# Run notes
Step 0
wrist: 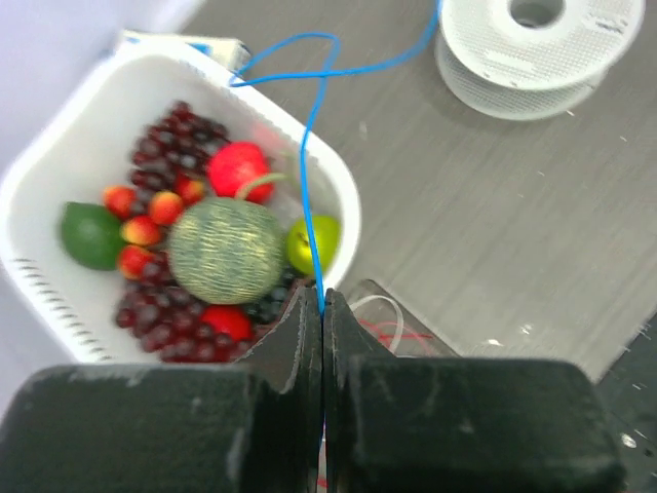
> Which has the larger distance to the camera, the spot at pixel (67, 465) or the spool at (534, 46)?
The spool at (534, 46)
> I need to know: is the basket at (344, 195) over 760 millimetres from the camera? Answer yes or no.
No
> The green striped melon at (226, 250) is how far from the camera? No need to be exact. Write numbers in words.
Three hundred eighty millimetres
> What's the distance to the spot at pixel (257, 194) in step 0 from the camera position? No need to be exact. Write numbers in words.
Four hundred fifty-seven millimetres
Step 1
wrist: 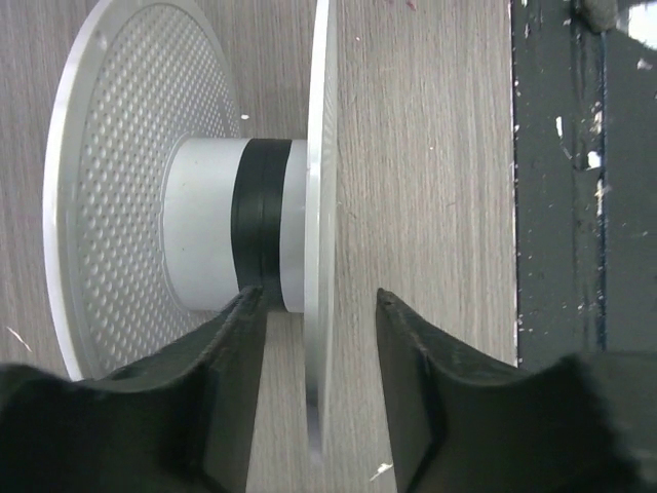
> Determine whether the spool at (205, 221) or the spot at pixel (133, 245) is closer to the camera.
The spot at pixel (133, 245)
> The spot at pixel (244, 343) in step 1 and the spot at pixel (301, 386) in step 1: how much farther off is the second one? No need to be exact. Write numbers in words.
One hundred ninety-five millimetres
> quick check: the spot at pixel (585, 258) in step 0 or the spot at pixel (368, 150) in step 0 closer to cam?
The spot at pixel (585, 258) in step 0
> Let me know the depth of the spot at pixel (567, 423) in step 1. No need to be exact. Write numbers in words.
Thirty-eight millimetres
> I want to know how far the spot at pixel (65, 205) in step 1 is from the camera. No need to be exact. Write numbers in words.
Ninety-nine millimetres
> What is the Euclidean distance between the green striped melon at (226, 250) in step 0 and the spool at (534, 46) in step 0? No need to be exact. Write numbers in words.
Three hundred seventy-six millimetres
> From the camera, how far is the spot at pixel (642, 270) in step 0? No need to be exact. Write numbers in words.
Four hundred seventeen millimetres
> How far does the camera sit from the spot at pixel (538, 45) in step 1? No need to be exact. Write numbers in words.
Two hundred seventy-nine millimetres
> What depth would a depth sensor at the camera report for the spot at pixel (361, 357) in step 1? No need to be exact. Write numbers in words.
Two hundred ninety-six millimetres
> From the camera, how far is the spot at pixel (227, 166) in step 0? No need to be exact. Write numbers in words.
Four hundred forty-five millimetres
